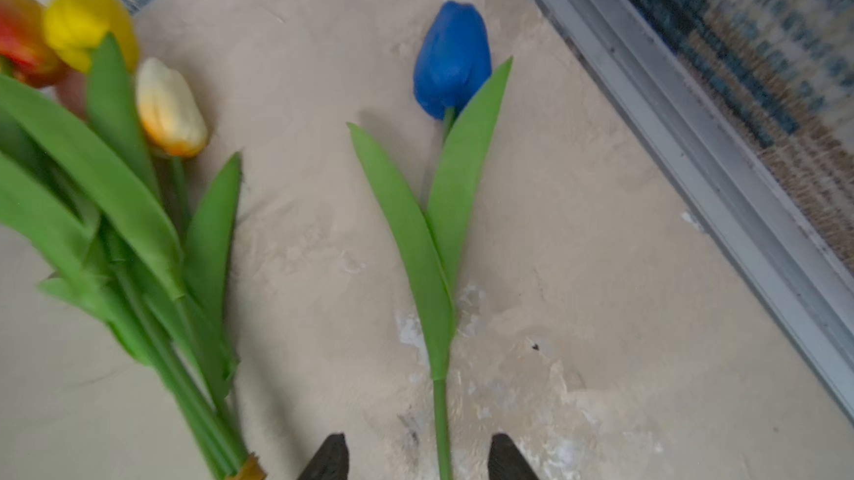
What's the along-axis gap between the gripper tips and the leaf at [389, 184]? approximately 8.3 centimeters
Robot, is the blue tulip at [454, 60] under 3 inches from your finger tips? nope
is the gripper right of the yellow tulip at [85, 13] yep
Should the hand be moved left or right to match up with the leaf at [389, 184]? left
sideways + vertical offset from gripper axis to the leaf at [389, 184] 1.1 centimeters left / 5.4 centimeters up
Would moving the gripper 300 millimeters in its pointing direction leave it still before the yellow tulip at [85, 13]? nope
